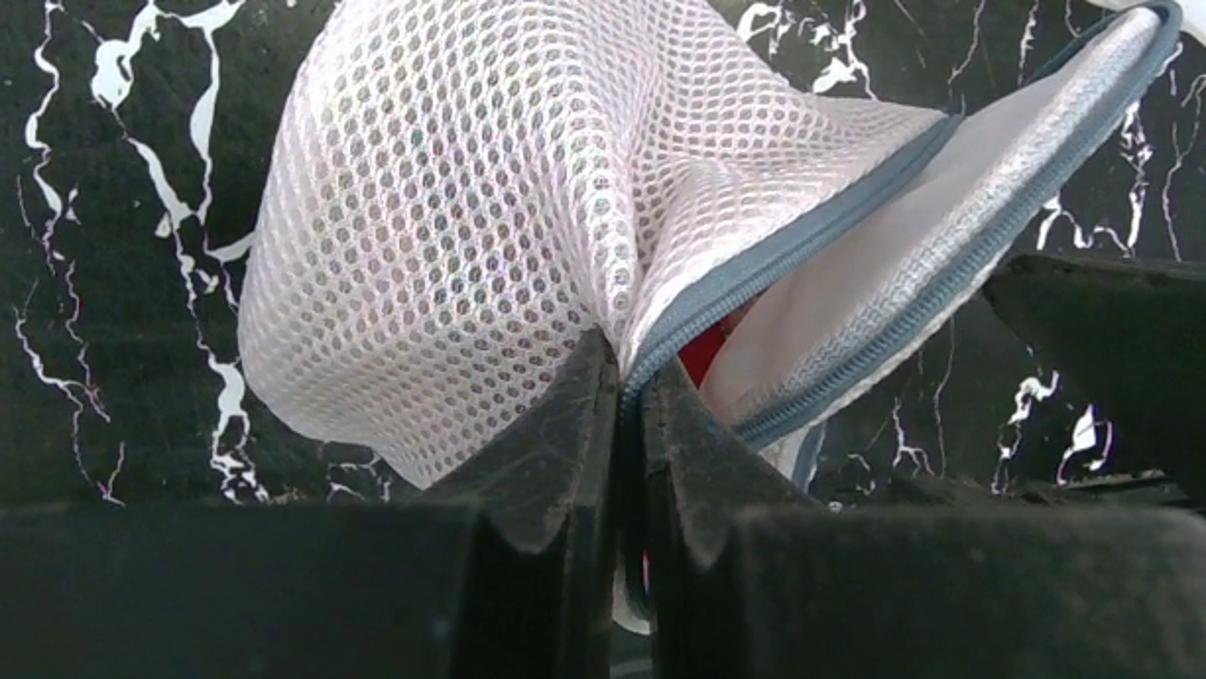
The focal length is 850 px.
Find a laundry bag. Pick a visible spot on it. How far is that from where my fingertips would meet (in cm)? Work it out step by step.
Where the fingertips would meet: pixel (628, 357), depth ≈ 14.9 cm
Laundry bag: pixel (555, 174), depth ≈ 14.6 cm
Forward = object depth - fingertip depth = 14.6 - 14.9 = -0.3 cm
Right of the fingertips ≈ -1.2 cm
Down from the fingertips ≈ -3.2 cm
Straight-line distance = sqrt(forward^2 + right^2 + down^2) = sqrt((-0.3)^2 + (-1.2)^2 + (-3.2)^2) = 3.4 cm
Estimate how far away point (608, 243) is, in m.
0.138
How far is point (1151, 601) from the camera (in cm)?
3.1
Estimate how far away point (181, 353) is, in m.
0.282
